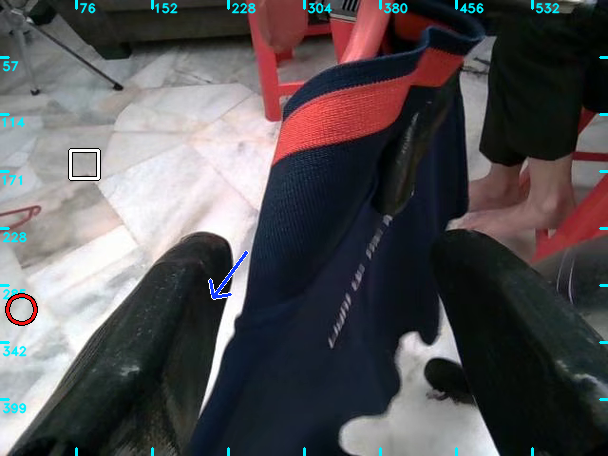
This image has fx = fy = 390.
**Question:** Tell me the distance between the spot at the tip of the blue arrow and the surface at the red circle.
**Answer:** 123.4 cm

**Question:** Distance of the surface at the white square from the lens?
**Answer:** 129.5 cm

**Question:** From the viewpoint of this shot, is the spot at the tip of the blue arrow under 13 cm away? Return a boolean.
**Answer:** true

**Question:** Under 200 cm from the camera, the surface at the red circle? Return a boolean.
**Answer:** true

